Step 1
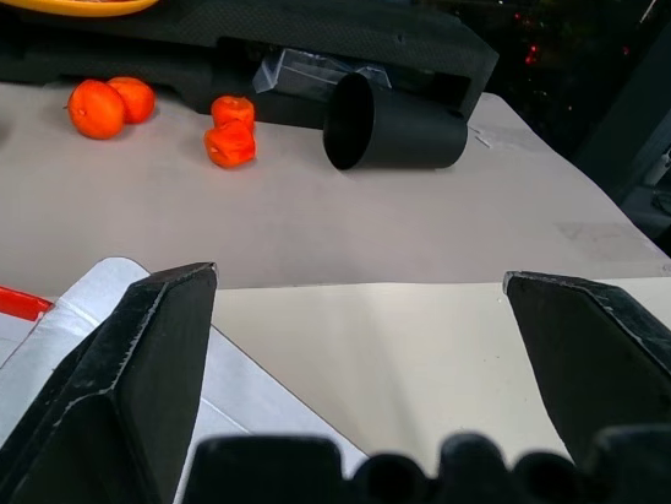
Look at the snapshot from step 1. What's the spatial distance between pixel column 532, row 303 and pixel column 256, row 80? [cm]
35.8
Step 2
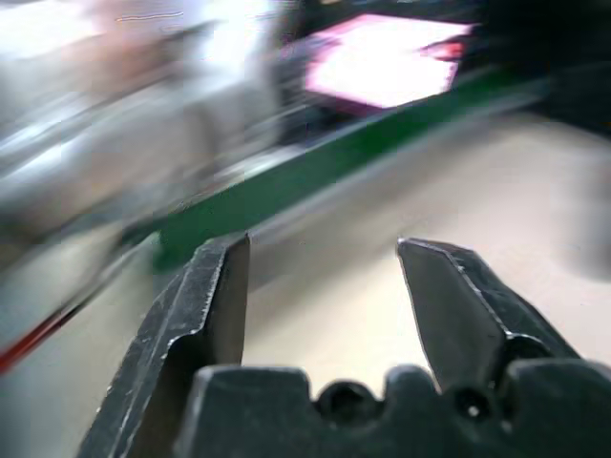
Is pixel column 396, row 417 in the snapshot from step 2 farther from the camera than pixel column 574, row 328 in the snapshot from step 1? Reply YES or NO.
NO
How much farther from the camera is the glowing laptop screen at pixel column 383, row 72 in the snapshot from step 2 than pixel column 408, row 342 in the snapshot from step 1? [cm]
56.2
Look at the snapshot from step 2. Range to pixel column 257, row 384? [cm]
5.8
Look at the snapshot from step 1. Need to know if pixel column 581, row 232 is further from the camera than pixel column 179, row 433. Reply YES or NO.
YES
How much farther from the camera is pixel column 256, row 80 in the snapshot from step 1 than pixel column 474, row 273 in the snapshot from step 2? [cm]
32.8
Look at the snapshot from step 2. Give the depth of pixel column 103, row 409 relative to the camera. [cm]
6.1
